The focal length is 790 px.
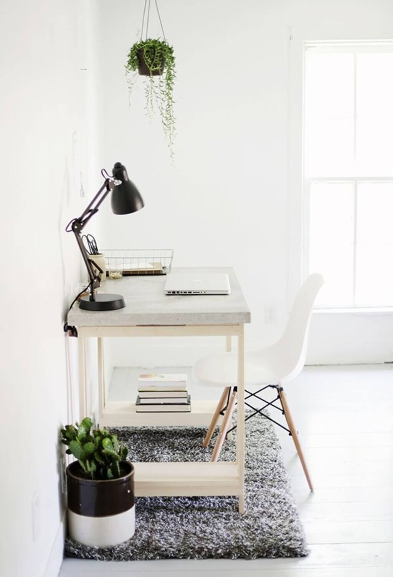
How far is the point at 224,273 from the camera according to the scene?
345 centimetres

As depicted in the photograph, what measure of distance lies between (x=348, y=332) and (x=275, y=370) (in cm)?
188

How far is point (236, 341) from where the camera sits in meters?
4.52

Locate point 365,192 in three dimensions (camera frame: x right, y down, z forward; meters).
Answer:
(1.06, -0.60, 4.95)

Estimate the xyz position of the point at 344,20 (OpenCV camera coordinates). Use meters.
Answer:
(0.87, -1.59, 4.66)

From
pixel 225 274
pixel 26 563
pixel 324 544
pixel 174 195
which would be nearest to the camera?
pixel 26 563

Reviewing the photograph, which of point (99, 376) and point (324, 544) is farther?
point (99, 376)

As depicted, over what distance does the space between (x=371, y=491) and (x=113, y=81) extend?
2.83m

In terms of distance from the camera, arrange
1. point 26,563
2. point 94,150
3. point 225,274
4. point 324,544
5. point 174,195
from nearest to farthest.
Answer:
1. point 26,563
2. point 324,544
3. point 225,274
4. point 94,150
5. point 174,195

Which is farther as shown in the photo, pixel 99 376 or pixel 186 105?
pixel 186 105

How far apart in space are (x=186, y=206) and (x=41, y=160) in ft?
8.34

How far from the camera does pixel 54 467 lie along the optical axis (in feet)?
8.29

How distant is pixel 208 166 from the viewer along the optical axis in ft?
15.7

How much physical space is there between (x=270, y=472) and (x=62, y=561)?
3.31 feet

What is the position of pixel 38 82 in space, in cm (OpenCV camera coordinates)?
(-46, -60, 229)

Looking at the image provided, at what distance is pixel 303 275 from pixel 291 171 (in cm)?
66

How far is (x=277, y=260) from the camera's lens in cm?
488

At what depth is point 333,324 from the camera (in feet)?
16.3

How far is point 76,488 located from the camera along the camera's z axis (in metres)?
2.58

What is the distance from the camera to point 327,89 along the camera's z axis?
15.9ft

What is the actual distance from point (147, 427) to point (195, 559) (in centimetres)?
125

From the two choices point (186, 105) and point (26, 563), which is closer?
point (26, 563)

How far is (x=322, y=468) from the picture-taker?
3.34 meters
